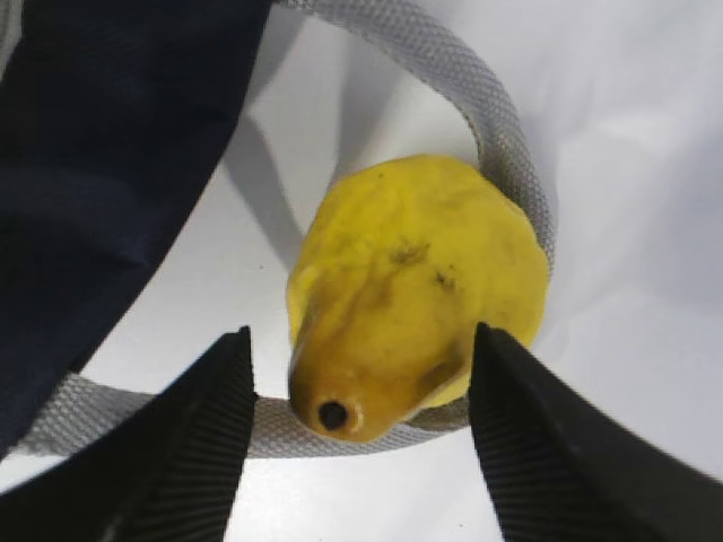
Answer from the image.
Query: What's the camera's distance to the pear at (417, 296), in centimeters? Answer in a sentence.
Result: The depth of the pear at (417, 296) is 12.5cm.
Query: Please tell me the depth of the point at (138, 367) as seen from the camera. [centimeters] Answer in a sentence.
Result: Seen from the camera, the point at (138, 367) lies at a depth of 20.4cm.
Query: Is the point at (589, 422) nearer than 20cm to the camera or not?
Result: Yes
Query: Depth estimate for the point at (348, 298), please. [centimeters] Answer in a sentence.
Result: From the lens, the point at (348, 298) is about 12.6cm away.
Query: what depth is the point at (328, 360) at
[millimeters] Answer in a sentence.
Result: The point at (328, 360) appears at a camera distance of 115mm.
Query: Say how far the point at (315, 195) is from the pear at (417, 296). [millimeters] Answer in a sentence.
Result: Taking depth into account, the point at (315, 195) and the pear at (417, 296) are 75mm apart.
